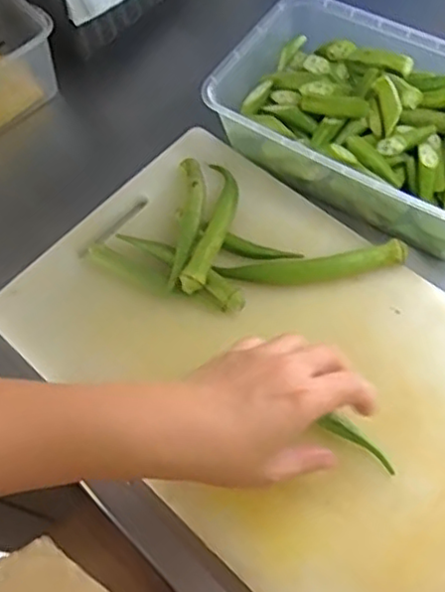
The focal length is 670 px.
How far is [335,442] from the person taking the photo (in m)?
0.447

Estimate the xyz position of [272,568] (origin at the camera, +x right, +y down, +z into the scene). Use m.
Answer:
(0.031, 0.168, 0.422)

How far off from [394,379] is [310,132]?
8.43 inches

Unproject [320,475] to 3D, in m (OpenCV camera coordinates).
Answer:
(0.064, 0.117, 0.443)

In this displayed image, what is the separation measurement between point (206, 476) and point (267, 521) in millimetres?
89

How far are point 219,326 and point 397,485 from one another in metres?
0.165

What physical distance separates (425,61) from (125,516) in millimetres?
431

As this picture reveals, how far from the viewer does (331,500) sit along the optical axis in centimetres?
43.9

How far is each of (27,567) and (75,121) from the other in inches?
20.92

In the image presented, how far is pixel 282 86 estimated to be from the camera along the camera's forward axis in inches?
22.49

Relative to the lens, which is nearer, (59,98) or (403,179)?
(403,179)

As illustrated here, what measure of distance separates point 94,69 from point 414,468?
472 mm

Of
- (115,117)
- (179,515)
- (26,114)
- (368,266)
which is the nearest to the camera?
(179,515)

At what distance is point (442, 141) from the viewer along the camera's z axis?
0.527 metres

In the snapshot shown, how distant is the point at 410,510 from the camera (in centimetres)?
43.4

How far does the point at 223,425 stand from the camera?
36.2cm

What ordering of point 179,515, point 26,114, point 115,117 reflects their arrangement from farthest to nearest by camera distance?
point 115,117 → point 26,114 → point 179,515

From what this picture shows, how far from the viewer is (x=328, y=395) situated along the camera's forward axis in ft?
1.259

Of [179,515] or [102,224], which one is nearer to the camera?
[179,515]

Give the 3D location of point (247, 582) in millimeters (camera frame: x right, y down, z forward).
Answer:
(16, 176, 420)

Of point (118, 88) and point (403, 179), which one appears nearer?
point (403, 179)

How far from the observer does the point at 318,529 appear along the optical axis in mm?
433

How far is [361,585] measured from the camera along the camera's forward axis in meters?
0.418
